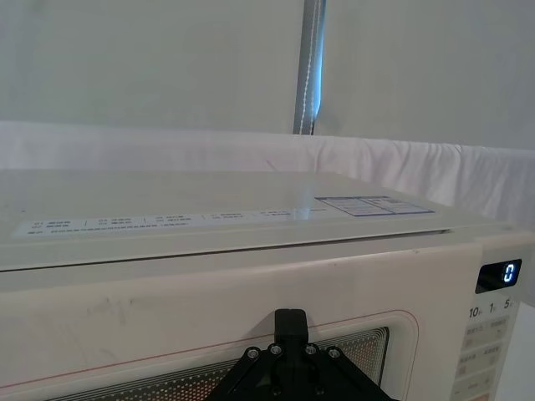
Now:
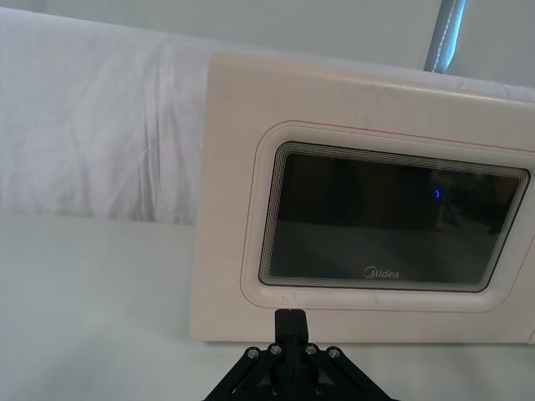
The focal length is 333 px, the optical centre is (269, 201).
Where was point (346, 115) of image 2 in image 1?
[67, 358]
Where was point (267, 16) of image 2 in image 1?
[109, 73]
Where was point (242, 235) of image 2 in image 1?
out of view
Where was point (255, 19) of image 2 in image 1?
[93, 77]
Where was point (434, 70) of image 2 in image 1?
[302, 121]
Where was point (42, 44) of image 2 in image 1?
out of view
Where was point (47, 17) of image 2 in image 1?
out of view
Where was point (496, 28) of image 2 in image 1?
[354, 77]
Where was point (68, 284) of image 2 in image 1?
out of view
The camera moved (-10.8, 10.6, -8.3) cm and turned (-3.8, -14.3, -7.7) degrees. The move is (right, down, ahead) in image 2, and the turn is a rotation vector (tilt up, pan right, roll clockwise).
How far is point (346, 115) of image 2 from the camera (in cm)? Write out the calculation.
Match in image 1: (67, 358)
Lens distortion: small
With the camera's turn undone = (67, 358) rotated by (3.8, 14.3, 7.7) degrees = (156, 297)
Shift in x = 156 − 346 = -190 px
Pixels from centre = 156 − 269 = -113 px
Depth = (focal length × move right − pixels from centre × move ahead) ÷ shift = (333 × (-10.8) − (-113) × (-8.3)) ÷ (-190) = (-3596.4 − 937.9) ÷ (-190) = -4534.3 ÷ (-190) = 23.9 cm
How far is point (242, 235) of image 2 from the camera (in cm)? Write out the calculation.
Match in image 1: out of view, so can't triangulate
Depth ≈ 26.0 cm
